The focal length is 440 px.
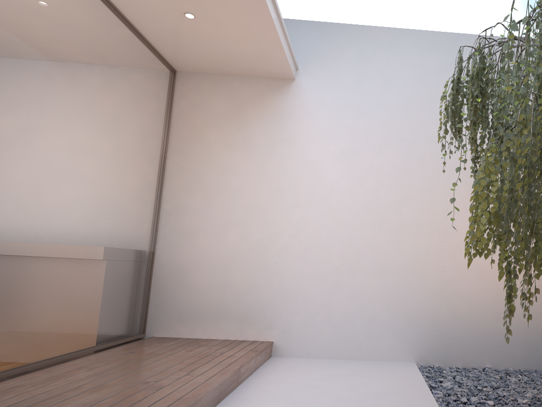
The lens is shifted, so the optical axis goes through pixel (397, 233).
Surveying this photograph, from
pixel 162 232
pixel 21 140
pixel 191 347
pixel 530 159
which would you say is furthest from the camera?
pixel 162 232

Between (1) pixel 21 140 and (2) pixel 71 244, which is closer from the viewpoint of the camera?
(1) pixel 21 140

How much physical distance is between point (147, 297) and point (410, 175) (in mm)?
2613

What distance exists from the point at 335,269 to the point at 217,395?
1.74 m

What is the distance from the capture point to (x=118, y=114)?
131 inches

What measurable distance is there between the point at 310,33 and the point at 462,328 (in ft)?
10.5

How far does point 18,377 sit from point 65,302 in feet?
1.70

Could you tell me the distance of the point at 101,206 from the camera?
3202mm

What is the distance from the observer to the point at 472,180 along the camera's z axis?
4.29 meters

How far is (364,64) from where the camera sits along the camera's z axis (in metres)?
4.32

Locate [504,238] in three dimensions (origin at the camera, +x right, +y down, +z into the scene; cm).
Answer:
(37, 2, 151)

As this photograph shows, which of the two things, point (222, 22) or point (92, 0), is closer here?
point (92, 0)

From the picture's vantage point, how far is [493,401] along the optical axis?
2.99m

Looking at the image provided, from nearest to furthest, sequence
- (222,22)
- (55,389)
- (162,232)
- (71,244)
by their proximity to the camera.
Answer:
(55,389) → (71,244) → (222,22) → (162,232)

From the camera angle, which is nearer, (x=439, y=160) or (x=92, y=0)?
(x=92, y=0)

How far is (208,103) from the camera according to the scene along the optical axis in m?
4.19

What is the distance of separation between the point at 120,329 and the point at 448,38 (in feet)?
12.7

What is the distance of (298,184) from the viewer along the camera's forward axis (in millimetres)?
4179

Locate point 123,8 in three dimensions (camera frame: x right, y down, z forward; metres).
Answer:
(-1.99, -1.62, 3.20)

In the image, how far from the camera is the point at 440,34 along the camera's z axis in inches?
173

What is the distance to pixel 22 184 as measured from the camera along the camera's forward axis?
8.09 feet

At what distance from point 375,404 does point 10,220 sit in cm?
230

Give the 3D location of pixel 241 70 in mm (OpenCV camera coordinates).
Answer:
(-1458, -1508, 4113)
